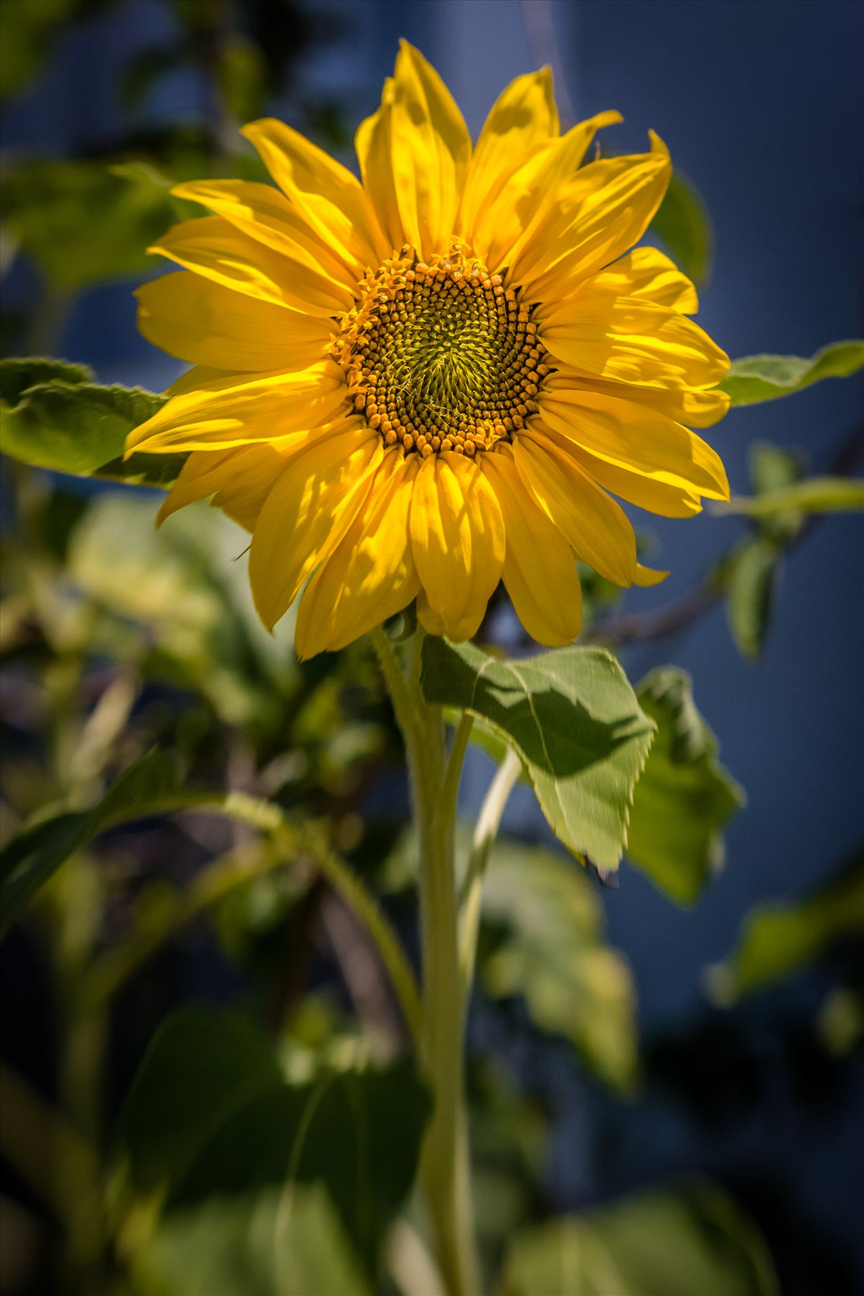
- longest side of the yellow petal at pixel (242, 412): 0.049 m.
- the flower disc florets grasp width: 0.051 m.
